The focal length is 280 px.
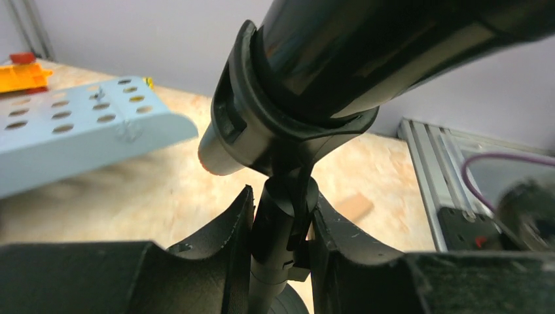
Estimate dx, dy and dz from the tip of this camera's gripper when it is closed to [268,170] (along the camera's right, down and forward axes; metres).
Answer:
(-0.005, -0.014, -0.043)

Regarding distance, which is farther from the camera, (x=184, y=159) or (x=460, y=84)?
(x=460, y=84)

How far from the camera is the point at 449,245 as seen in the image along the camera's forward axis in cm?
32.7

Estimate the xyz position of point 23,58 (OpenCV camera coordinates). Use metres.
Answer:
(-0.364, -0.138, 0.393)

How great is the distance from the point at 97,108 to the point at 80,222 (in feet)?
0.48

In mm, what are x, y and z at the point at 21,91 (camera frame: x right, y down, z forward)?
(-385, -97, 413)

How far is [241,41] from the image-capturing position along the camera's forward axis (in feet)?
0.28

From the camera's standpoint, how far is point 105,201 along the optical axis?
311 millimetres

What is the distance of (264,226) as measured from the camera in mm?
110

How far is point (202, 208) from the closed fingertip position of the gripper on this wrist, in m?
0.20

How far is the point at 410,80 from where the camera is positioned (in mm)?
63

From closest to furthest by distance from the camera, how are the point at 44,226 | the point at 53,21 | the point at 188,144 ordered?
the point at 44,226, the point at 188,144, the point at 53,21

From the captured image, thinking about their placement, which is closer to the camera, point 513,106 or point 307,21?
point 307,21

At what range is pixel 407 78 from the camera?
0.204 feet

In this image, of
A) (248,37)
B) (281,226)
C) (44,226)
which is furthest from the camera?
(44,226)

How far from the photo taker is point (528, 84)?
1.513 ft

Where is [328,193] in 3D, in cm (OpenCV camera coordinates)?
(6.1, 4.7, 37.1)

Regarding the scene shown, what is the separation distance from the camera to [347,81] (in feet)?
0.22

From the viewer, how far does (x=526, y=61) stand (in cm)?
43.9

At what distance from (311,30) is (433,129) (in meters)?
0.54

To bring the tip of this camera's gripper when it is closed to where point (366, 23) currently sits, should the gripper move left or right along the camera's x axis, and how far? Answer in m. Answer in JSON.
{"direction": "right", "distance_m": 0.016}

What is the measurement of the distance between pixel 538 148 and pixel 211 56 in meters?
0.63

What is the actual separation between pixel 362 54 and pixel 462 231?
14.31 inches

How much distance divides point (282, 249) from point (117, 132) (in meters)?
0.20

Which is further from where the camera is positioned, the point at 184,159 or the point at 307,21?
the point at 184,159

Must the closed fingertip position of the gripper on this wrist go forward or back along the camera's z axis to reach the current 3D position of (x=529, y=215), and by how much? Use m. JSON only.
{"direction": "forward", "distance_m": 0.066}

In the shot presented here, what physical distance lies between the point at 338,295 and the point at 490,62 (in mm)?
535
